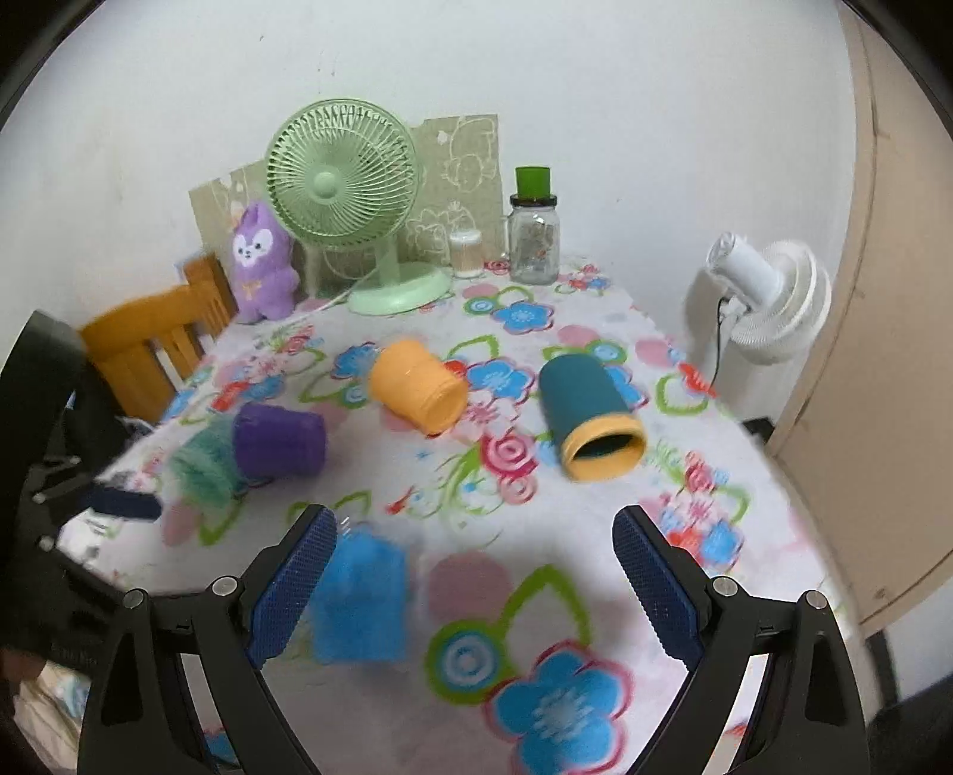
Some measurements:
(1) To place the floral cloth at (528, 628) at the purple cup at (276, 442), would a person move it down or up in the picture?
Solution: up
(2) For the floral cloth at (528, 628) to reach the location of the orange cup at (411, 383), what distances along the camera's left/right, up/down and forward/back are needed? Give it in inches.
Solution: 3.4 inches left / 6.2 inches up / 4.3 inches forward
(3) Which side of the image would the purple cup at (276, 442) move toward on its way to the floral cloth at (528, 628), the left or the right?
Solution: right
